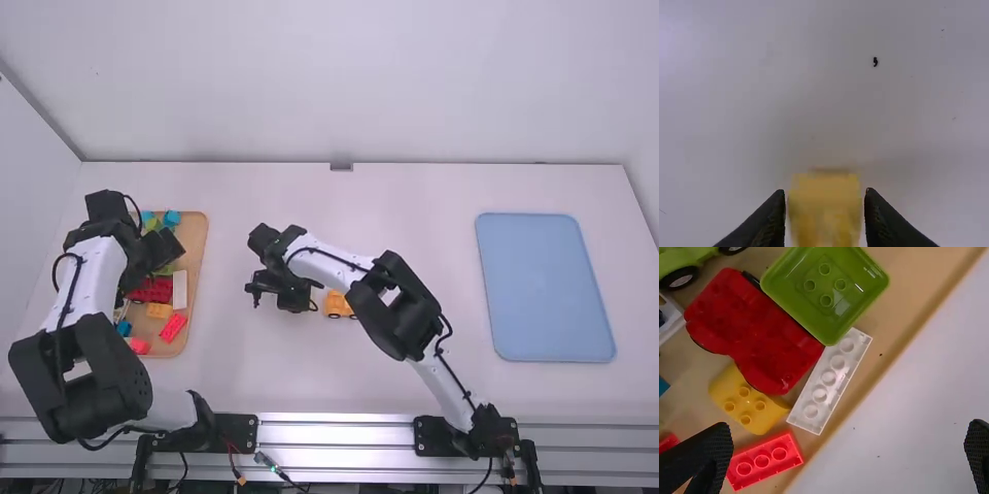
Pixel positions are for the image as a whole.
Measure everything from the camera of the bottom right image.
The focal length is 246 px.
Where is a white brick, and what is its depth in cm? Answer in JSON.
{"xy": [829, 381], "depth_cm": 20.6}
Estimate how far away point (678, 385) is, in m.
0.204
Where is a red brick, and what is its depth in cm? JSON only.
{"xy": [765, 460], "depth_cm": 21.2}
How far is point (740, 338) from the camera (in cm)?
18.0
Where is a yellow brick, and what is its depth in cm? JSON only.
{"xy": [746, 402], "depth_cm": 19.1}
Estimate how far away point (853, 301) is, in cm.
18.2
